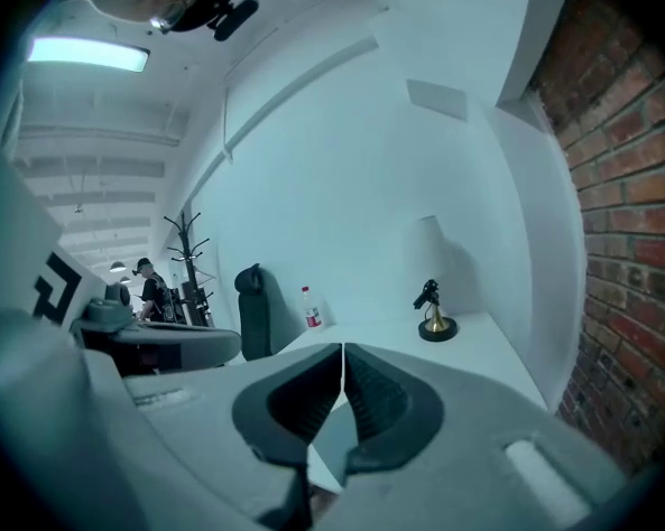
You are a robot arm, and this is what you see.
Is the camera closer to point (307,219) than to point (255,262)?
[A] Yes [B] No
A
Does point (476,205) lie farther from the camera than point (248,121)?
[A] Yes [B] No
B
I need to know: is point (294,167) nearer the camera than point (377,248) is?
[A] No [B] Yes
A
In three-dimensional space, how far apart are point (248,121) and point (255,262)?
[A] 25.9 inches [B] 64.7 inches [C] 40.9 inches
C
